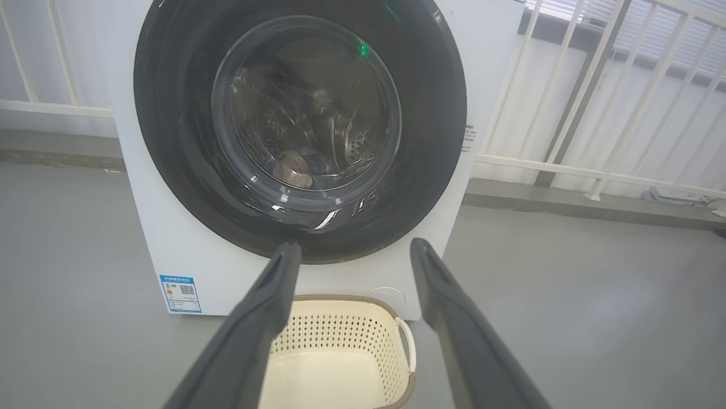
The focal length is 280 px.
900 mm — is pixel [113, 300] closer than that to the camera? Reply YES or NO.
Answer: YES.
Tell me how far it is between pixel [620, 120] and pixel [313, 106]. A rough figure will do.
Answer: 1566 mm.
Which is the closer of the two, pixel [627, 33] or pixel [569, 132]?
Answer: Pixel [627, 33].
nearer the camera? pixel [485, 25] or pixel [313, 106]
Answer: Pixel [485, 25].
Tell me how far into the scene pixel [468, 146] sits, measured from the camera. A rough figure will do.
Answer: 455 mm.
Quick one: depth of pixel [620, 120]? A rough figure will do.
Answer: 1278 mm.
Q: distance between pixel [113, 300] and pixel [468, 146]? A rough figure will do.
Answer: 836 mm.
